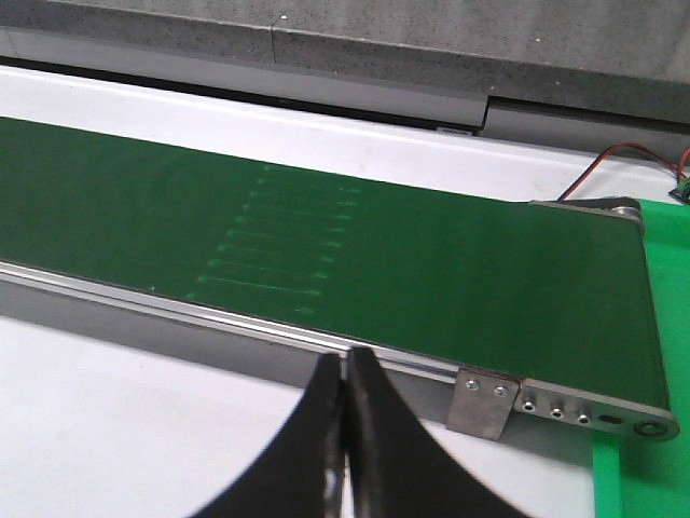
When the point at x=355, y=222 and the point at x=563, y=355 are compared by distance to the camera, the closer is the point at x=563, y=355.
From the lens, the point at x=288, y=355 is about 34 centimetres away.
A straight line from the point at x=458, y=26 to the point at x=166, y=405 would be 45 centimetres long.
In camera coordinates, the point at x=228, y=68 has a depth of 59 centimetres.
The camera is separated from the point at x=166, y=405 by 36 centimetres.
